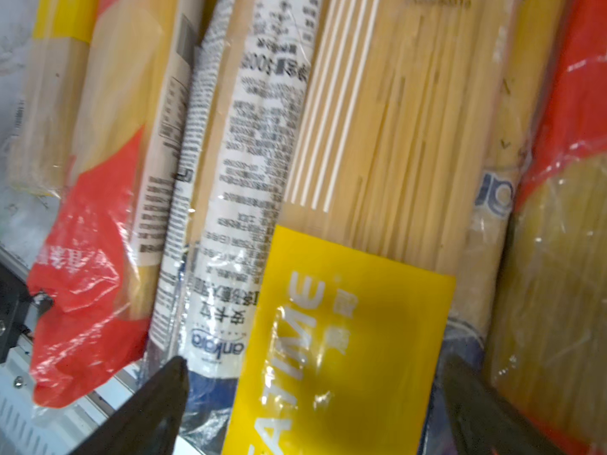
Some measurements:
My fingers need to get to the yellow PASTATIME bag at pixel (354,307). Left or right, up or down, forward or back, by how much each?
Roughly 1.7 cm to the right, 0.4 cm up and 2.2 cm forward.
